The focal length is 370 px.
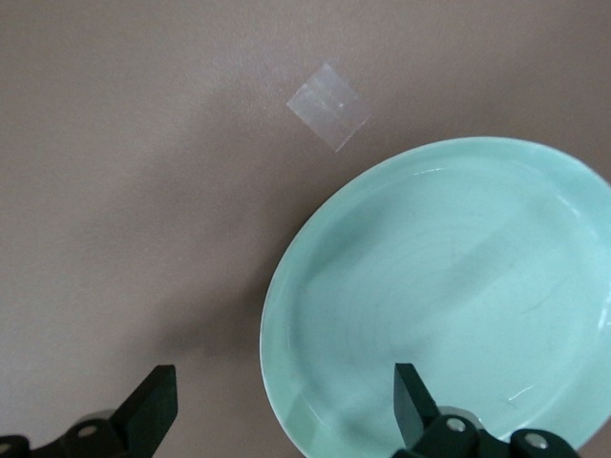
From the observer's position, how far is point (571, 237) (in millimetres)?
171

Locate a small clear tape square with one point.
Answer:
(328,105)

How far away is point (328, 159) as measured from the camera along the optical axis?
6.22 inches

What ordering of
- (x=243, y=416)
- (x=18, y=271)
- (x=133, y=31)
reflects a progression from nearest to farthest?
1. (x=133, y=31)
2. (x=18, y=271)
3. (x=243, y=416)

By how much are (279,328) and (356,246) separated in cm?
5.1

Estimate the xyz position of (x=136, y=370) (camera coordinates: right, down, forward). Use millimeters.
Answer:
(-84, 67, 179)

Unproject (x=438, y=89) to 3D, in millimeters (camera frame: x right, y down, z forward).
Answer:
(54, -60, 153)

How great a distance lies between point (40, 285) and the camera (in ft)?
0.541

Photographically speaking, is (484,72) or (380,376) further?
(380,376)

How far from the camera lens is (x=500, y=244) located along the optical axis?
17.1 centimetres

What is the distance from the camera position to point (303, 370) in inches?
7.00

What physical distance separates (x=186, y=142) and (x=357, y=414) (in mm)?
154

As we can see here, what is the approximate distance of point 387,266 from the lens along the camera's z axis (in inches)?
6.71

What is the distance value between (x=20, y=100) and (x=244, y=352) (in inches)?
5.61

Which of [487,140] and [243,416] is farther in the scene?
[243,416]

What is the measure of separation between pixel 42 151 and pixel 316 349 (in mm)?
147

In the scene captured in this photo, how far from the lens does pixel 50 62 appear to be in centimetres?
14.2

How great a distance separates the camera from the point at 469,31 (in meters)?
0.148
